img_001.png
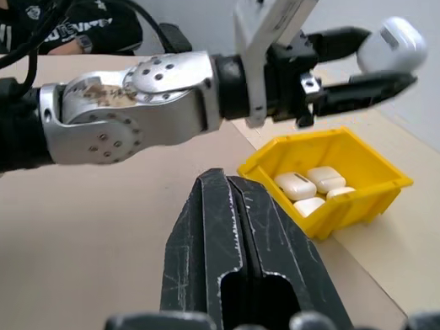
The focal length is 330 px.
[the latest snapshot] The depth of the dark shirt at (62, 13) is 19.1 centimetres.
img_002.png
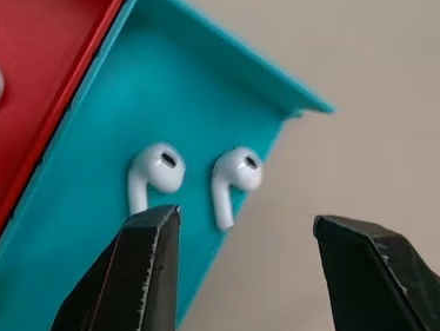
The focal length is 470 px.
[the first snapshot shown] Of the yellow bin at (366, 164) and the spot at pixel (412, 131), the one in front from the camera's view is the yellow bin at (366, 164).
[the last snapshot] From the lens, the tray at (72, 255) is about 14.8 centimetres away.
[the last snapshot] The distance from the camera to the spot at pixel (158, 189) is 15.2 centimetres.
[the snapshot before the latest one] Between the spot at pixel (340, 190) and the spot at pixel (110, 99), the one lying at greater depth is the spot at pixel (340, 190).
